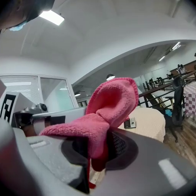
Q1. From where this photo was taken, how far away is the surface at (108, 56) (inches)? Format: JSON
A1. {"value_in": 61.8}

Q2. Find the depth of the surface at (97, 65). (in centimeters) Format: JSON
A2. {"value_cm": 175.7}

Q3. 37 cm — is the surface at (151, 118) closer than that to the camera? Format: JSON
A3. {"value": false}

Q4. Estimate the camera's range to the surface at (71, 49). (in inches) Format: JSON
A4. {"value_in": 83.7}

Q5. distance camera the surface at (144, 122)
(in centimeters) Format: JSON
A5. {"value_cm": 62.6}

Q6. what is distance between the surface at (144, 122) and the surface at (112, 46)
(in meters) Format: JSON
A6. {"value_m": 2.177}

